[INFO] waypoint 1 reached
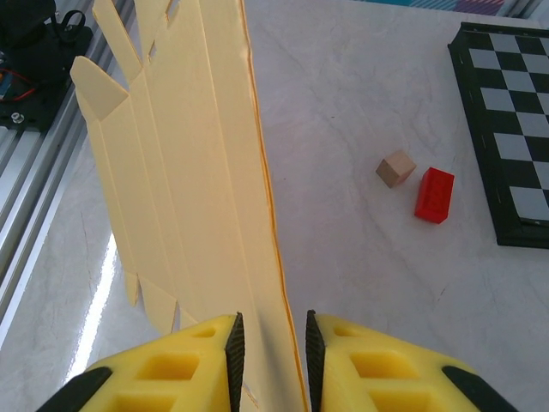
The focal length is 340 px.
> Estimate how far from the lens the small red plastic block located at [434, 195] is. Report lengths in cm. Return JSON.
{"result_cm": 40.1}
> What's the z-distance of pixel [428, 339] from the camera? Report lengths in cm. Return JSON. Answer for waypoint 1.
{"result_cm": 34.9}
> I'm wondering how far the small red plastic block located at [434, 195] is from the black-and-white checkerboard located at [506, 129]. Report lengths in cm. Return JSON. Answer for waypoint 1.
{"result_cm": 14.3}
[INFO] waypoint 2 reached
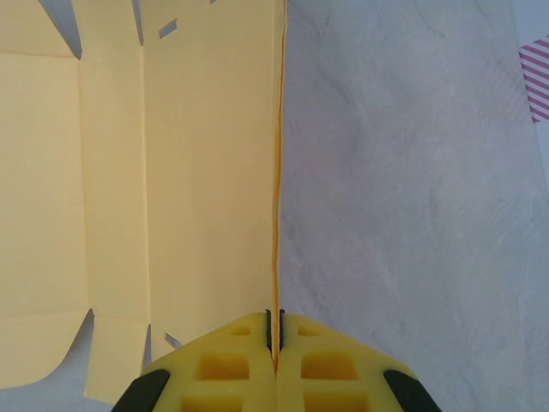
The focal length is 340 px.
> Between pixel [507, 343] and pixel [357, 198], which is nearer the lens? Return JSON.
{"result": "pixel [357, 198]"}
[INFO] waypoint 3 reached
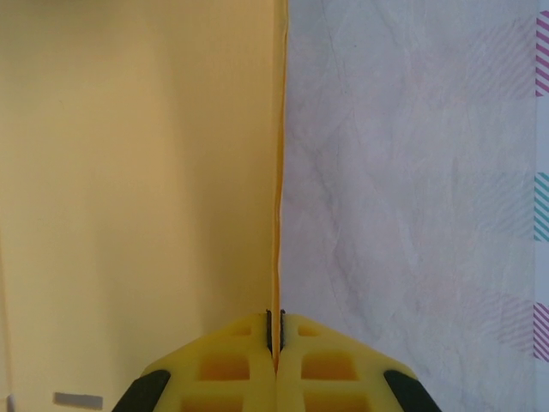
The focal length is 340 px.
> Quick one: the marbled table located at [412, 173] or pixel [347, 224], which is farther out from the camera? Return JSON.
{"result": "marbled table located at [412, 173]"}
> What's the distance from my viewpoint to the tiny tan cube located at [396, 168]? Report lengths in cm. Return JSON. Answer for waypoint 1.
{"result_cm": 40.6}
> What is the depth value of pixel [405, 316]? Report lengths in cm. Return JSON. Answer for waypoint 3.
{"result_cm": 27.5}
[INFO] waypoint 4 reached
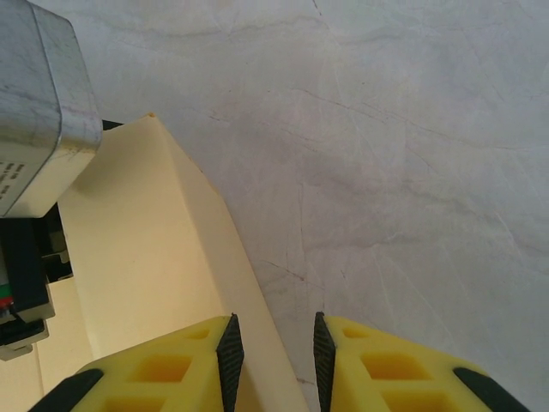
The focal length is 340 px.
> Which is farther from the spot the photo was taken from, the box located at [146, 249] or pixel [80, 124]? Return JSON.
{"result": "box located at [146, 249]"}
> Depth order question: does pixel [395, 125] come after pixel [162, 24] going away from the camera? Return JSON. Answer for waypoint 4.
{"result": false}
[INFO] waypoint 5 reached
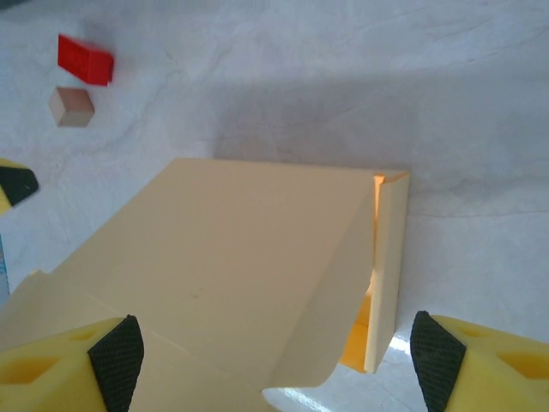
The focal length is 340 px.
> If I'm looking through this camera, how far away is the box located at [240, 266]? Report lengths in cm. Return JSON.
{"result_cm": 14.4}
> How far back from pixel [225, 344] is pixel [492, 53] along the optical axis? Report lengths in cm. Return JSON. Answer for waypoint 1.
{"result_cm": 42.2}
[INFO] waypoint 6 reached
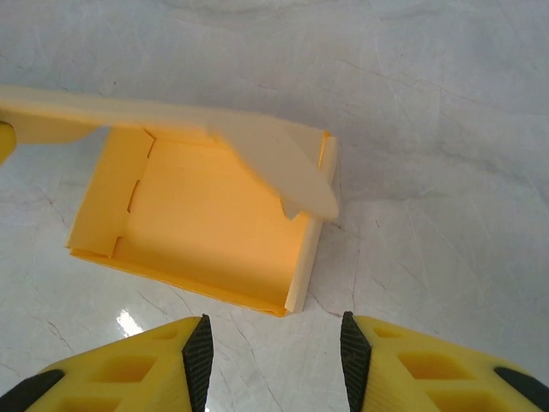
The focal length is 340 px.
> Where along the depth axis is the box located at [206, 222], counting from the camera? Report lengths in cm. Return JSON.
{"result_cm": 23.8}
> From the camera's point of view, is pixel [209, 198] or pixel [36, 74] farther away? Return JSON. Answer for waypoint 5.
{"result": "pixel [36, 74]"}
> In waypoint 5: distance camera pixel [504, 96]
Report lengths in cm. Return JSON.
{"result_cm": 15.3}
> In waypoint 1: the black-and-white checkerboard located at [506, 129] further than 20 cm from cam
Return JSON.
{"result": true}
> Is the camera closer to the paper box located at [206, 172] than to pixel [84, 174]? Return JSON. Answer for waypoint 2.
{"result": true}
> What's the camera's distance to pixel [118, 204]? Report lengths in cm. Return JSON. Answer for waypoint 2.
{"result_cm": 18.1}
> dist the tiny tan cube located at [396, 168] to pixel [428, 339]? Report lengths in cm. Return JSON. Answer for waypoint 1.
{"result_cm": 19.4}
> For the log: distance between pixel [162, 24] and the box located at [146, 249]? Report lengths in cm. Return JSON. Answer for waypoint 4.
{"result_cm": 23.4}
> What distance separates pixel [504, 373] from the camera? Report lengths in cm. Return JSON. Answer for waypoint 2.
{"result_cm": 35.5}
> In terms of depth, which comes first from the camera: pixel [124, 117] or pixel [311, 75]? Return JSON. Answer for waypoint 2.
{"result": "pixel [124, 117]"}
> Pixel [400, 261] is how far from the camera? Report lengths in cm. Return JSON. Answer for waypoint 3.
{"result_cm": 26.2}
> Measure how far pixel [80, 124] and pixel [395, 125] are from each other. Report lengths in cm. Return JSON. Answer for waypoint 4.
{"result_cm": 18.2}
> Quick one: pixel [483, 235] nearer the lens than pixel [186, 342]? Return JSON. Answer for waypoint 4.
{"result": false}
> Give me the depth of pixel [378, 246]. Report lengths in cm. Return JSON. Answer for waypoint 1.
{"result_cm": 39.2}
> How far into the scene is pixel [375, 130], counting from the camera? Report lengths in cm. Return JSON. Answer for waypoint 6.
{"result_cm": 22.9}
